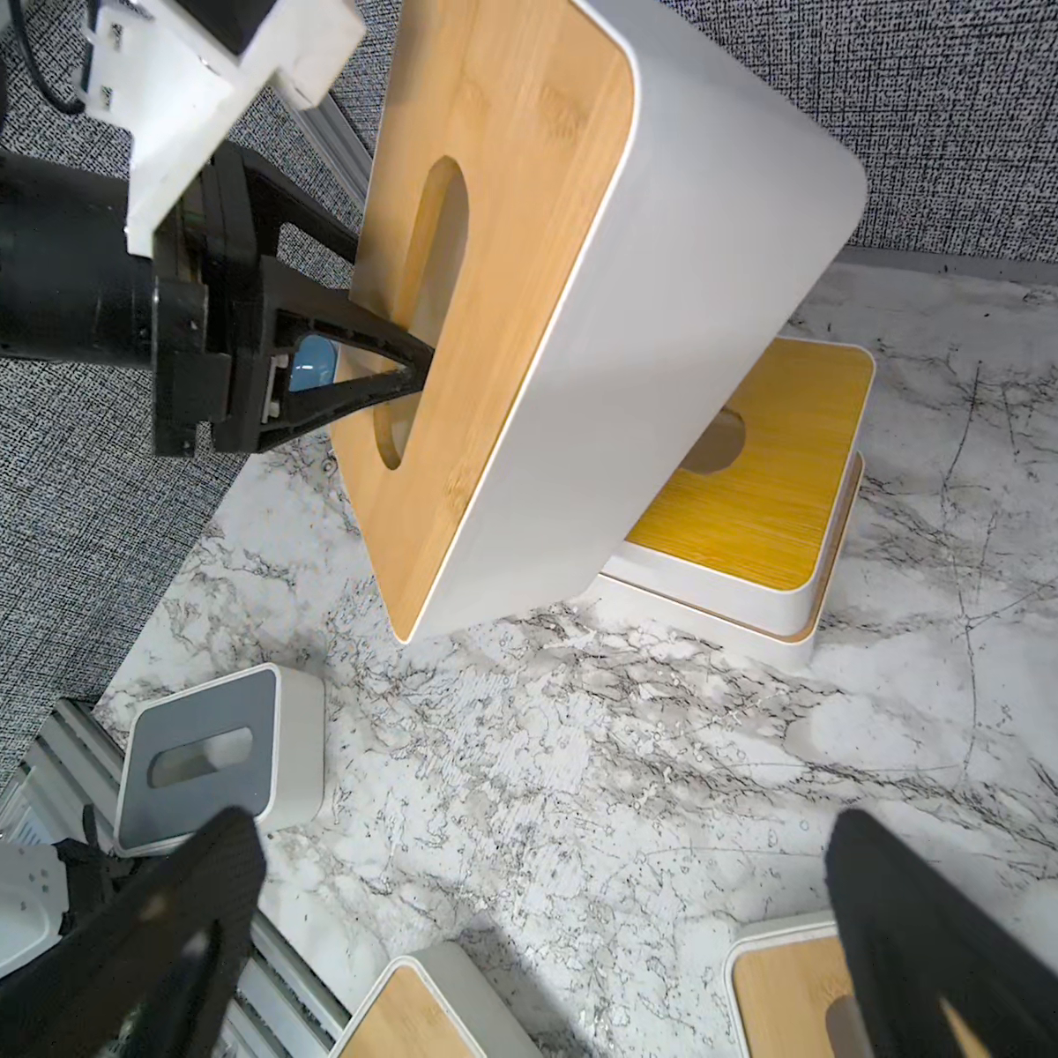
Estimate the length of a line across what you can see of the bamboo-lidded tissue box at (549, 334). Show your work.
Physical size: about 15.2 cm
Edges: (369, 200), (693, 442)
Apparent size = sqrt((693 - 369)^2 + (442 - 200)^2) = 404 px
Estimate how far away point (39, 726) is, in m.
0.71
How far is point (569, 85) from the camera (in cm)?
13.5
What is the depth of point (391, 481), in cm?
23.4
